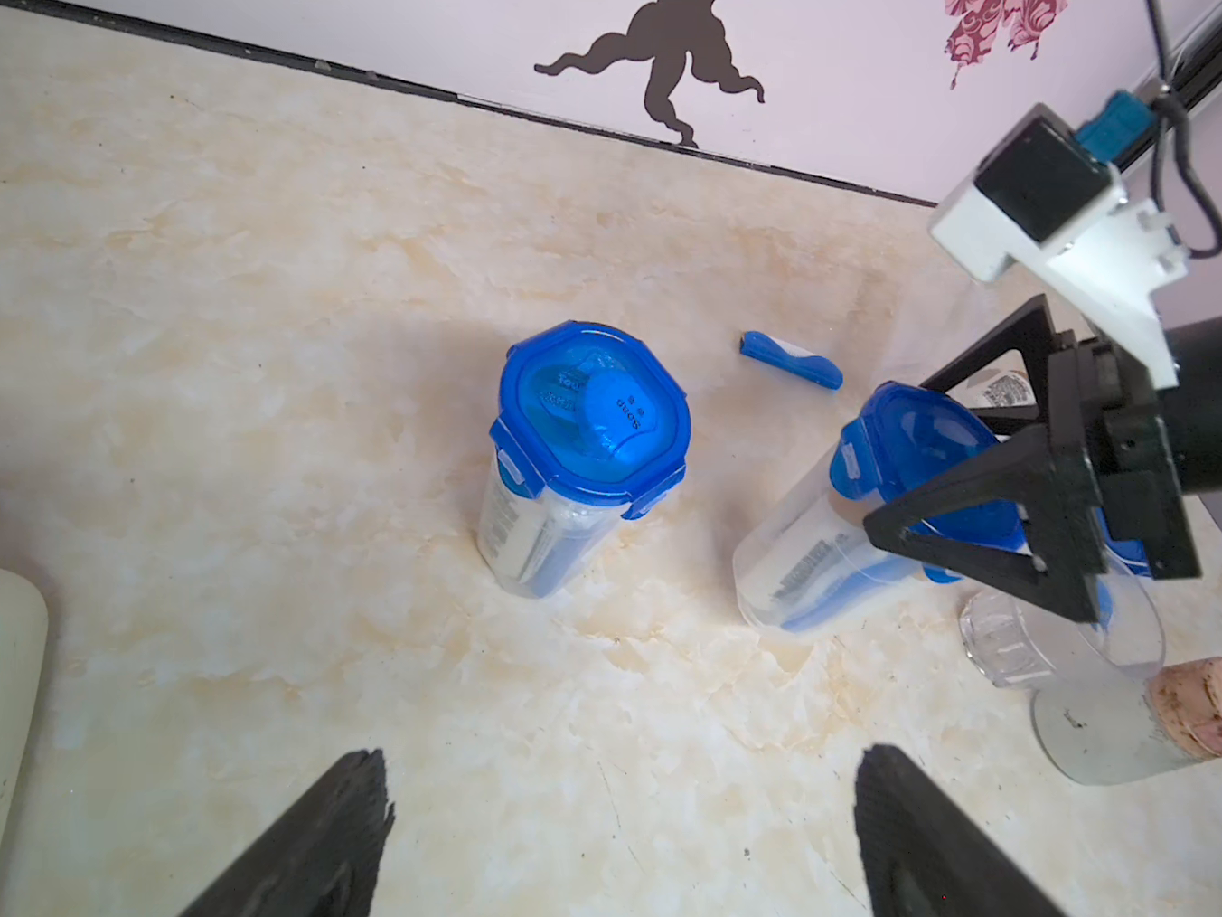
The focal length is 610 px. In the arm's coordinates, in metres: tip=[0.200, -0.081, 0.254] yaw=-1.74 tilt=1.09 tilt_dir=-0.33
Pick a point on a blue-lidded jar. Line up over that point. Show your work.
Blue-lidded jar: at (593, 429)
Going straight down, the gripper lands at: (470, 849)
Offset right in the image ≈ 0.019 m
Offset up in the image ≈ 0.132 m
Image right, in the arm's axes = (cos(yaw), sin(yaw)) = (cos(-1.74), sin(-1.74)) = (-0.168, -0.986)
Image up, in the arm's axes = (-sin(yaw), cos(yaw)) = (0.986, -0.168)
Move = offset right × image right + offset up × image up = 0.019 × (-0.168, -0.986) + 0.132 × (0.986, -0.168) = (0.127, -0.041) m
Goal = tip + move = (0.200, -0.081) + (0.127, -0.041) = (0.327, -0.122) m
Distance to move = √(0.127² + (-0.041)²) = 0.133 m
Lined up already (within 0.02 m)? 0.133 ≥ 0.02, so no
